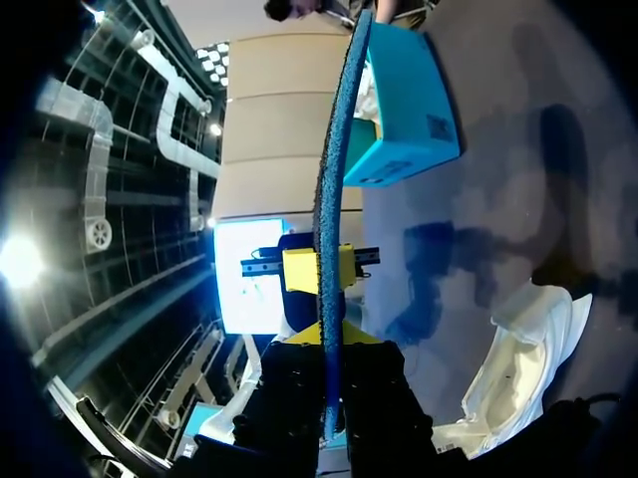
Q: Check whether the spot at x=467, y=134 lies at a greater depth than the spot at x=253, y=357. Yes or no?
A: no
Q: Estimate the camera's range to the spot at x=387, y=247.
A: It's roughly 62.8 cm from the lens.
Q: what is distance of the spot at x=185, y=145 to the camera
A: About 398.4 cm from the camera.
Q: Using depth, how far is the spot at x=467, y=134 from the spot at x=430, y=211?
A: Approximately 17.7 cm.
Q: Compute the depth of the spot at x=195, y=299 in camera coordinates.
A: 492.3 cm or so.
